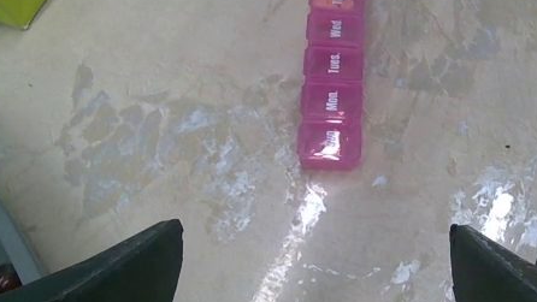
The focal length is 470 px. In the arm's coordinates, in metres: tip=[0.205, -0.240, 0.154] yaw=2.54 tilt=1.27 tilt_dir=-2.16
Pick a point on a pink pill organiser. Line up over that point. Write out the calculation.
Pink pill organiser: pixel (334, 64)
Going straight down, the gripper lands at: (328, 300)
Gap right in the image: about 0.002 m
Gap up in the image: about 0.148 m
Image right, in the arm's axes = (cos(yaw), sin(yaw)) = (cos(2.54), sin(2.54)) = (-0.824, 0.566)
Image up, in the arm's axes = (-sin(yaw), cos(yaw)) = (-0.566, -0.824)
Move = gap right * image right + gap up * image up = 0.002 * (-0.824, 0.566) + 0.148 * (-0.566, -0.824) = (-0.085, -0.121) m
New position = tip + move = (0.205, -0.240) + (-0.085, -0.121) = (0.120, -0.361) m
Length of the move = sqrt((-0.085)^2 + (-0.121)^2) = 0.148 m
Lined up before moving (within 0.02 m)? 0.148 >= 0.02, so no
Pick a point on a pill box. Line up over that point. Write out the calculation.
Pill box: pixel (328, 146)
Going straight down, the gripper lands at: (328, 300)
Gap right in the image: about -0.001 m
Gap up in the image: about 0.089 m
Image right, in the arm's axes = (cos(yaw), sin(yaw)) = (cos(2.54), sin(2.54)) = (-0.824, 0.566)
Image up, in the arm's axes = (-sin(yaw), cos(yaw)) = (-0.566, -0.824)
Move = gap right * image right + gap up * image up = -0.001 * (-0.824, 0.566) + 0.089 * (-0.566, -0.824) = (-0.050, -0.074) m
New position = tip + move = (0.205, -0.240) + (-0.050, -0.074) = (0.155, -0.314) m
Length of the move = sqrt((-0.050)^2 + (-0.074)^2) = 0.089 m
Lined up before moving (within 0.02 m)? 0.089 >= 0.02, so no
